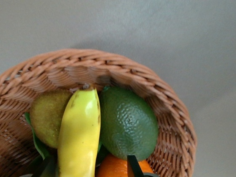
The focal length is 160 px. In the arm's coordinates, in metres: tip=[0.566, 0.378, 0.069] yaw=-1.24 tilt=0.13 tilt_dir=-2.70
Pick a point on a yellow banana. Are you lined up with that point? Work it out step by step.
Yellow banana: pixel (79, 148)
Where the gripper would land: (90, 161)
Gap right in the image ≈ -0.009 m
Gap up in the image ≈ 0.027 m
Image right, in the arm's axes = (cos(yaw), sin(yaw)) = (cos(-1.24), sin(-1.24)) = (0.325, -0.946)
Image up, in the arm's axes = (-sin(yaw), cos(yaw)) = (0.946, 0.325)
Move = gap right × image right + gap up × image up = -0.009 × (0.325, -0.946) + 0.027 × (0.946, 0.325) = (0.023, 0.017) m
Target = tip + move = (0.566, 0.378) + (0.023, 0.017) = (0.589, 0.395) m
Distance to move = √(0.023² + 0.017²) = 0.029 m
Lined up (within 0.02 m)? 0.029 ≥ 0.02, so no
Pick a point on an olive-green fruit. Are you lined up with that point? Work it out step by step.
Olive-green fruit: pixel (48, 118)
Where the gripper would land: (90, 161)
Gap right in the image ≈ -0.041 m
Gap up in the image ≈ 0.044 m
Image right, in the arm's axes = (cos(yaw), sin(yaw)) = (cos(-1.24), sin(-1.24)) = (0.325, -0.946)
Image up, in the arm's axes = (-sin(yaw), cos(yaw)) = (0.946, 0.325)
Move = gap right × image right + gap up × image up = -0.041 × (0.325, -0.946) + 0.044 × (0.946, 0.325) = (0.028, 0.053) m
Target = tip + move = (0.566, 0.378) + (0.028, 0.053) = (0.594, 0.431) m
Distance to move = √(0.028² + 0.053²) = 0.060 m
Lined up (within 0.02 m)? 0.060 ≥ 0.02, so no
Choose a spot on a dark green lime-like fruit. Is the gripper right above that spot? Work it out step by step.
Dark green lime-like fruit: pixel (128, 122)
Where the gripper would land: (90, 161)
Gap right in the image ≈ 0.036 m
Gap up in the image ≈ 0.043 m
Image right, in the arm's axes = (cos(yaw), sin(yaw)) = (cos(-1.24), sin(-1.24)) = (0.325, -0.946)
Image up, in the arm's axes = (-sin(yaw), cos(yaw)) = (0.946, 0.325)
Move = gap right × image right + gap up × image up = 0.036 × (0.325, -0.946) + 0.043 × (0.946, 0.325) = (0.052, -0.020) m
Target = tip + move = (0.566, 0.378) + (0.052, -0.020) = (0.618, 0.358) m
Distance to move = √(0.052² + (-0.020)²) = 0.056 m
Lined up (within 0.02 m)? 0.056 ≥ 0.02, so no
